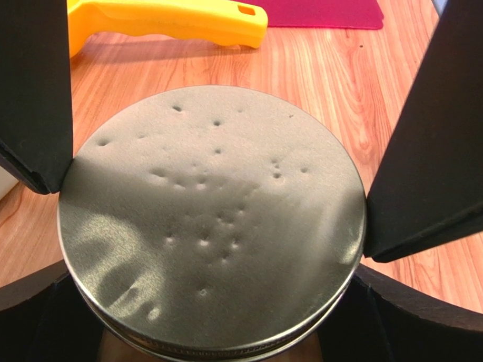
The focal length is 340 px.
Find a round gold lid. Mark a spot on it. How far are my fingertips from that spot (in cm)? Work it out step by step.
Where the fingertips would meet: at (211, 236), depth ≈ 14.9 cm
Round gold lid: at (211, 158), depth ≈ 9.1 cm
Ahead = object depth - fingertip depth = 9.1 - 14.9 = -5.8 cm
Right of the fingertips ≈ 0.0 cm
Down from the fingertips ≈ -2.8 cm
Total distance = sqrt(ahead^2 + right^2 + down^2) = sqrt((-5.8)^2 + 0.0^2 + (-2.8)^2) = 6.4 cm
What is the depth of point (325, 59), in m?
0.23
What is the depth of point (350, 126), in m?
0.20
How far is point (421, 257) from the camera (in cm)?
15.3
